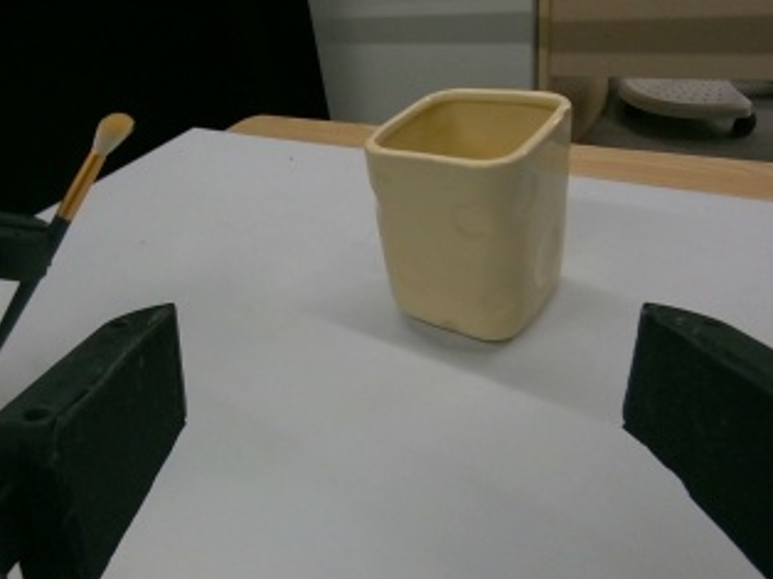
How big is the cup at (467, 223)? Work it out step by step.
Physical size ≈ 13.1 cm
Endpoints: (467, 89), (467, 333)
Size in the image = 333 - 89 = 244 px
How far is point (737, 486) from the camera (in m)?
0.074
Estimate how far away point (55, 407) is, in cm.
6.3
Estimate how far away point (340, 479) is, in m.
0.241
